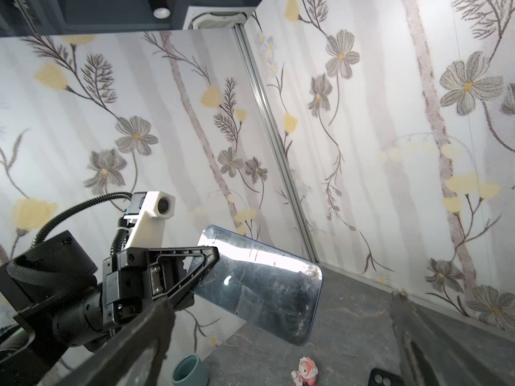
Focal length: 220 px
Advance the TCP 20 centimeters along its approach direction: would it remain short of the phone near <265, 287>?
No
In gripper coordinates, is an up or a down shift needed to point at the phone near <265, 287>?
Down
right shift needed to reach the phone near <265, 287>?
No
